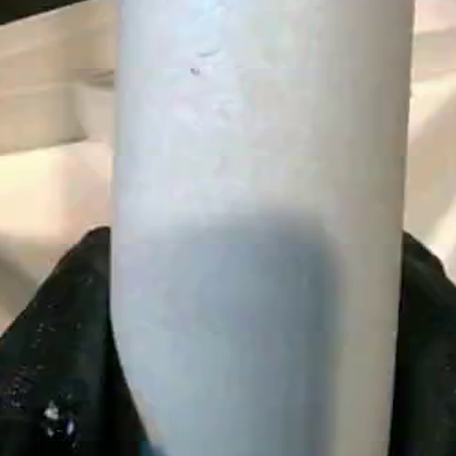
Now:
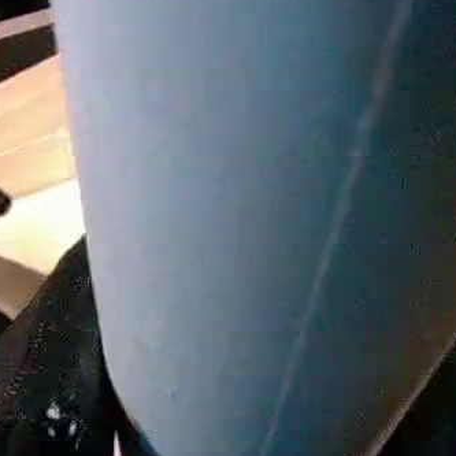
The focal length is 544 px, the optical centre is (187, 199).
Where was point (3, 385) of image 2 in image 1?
on the gripper
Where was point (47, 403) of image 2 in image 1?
on the gripper
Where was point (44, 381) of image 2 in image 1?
on the gripper
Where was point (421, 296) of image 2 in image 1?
on the gripper
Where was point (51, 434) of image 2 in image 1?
on the gripper
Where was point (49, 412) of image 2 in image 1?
on the gripper
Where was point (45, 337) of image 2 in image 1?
on the gripper
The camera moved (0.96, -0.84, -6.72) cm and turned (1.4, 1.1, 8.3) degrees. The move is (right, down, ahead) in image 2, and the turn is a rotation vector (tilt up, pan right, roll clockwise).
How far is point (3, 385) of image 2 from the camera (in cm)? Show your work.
Match in image 1: it moves with the camera, so can't triangulate
Depth by eye ≈ 7.1 cm
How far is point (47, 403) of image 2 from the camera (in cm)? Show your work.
Match in image 1: it moves with the camera, so can't triangulate
Depth by eye ≈ 6.9 cm
